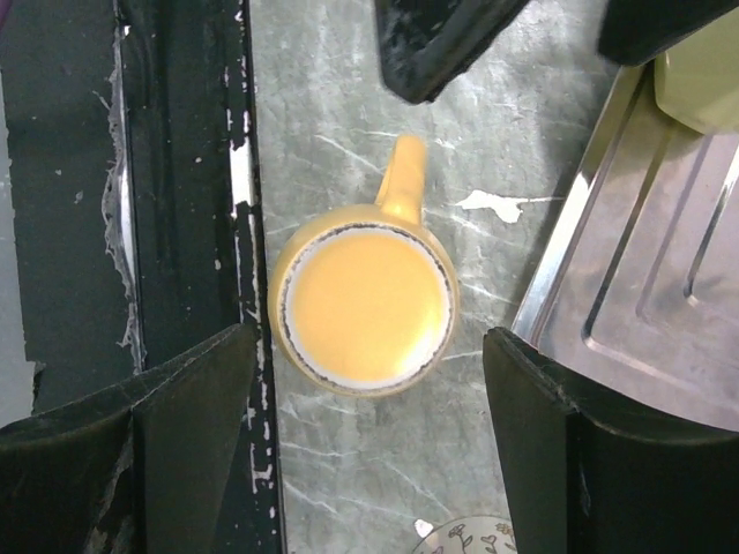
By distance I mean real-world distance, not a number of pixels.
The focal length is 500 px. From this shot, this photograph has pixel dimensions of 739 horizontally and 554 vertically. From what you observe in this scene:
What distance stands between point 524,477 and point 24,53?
29.1 cm

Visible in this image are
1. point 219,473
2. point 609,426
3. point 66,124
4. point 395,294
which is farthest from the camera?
point 66,124

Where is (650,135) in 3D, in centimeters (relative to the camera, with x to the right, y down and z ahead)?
(15.4, -7.7, 26.6)

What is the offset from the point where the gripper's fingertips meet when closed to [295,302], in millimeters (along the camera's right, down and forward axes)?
(-23, -10, 9)

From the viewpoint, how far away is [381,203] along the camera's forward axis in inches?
7.01

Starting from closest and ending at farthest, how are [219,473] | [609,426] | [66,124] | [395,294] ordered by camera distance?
1. [609,426]
2. [219,473]
3. [395,294]
4. [66,124]

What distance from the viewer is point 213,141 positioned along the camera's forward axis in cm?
25.7

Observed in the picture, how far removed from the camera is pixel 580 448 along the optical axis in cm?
7.4

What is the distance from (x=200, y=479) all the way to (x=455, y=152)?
0.676 ft

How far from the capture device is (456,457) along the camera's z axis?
0.875 feet

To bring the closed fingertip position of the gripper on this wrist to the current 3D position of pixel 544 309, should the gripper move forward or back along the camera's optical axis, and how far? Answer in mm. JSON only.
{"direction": "forward", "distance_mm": 114}

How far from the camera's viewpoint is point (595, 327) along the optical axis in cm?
26.7

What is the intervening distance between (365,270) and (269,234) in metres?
0.116

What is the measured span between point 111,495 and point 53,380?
0.701ft

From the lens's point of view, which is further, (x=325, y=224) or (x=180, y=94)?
(x=180, y=94)

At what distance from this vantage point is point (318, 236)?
0.524 ft

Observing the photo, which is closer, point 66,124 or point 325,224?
point 325,224

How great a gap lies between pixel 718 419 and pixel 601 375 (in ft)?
0.242

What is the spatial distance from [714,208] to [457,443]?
0.192 meters

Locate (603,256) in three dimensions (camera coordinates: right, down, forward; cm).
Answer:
(12.7, -1.1, 26.7)

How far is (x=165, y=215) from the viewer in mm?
256

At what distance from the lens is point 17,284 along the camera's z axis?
0.825ft

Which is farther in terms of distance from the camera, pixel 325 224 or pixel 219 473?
pixel 325 224

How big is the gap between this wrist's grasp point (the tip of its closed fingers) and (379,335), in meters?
0.010

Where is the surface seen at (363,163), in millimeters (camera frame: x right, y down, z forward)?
(-3, -59, 262)

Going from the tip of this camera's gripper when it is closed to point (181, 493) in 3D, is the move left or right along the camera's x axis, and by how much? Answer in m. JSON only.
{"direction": "left", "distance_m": 0.037}

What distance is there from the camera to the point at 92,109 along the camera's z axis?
0.250 metres
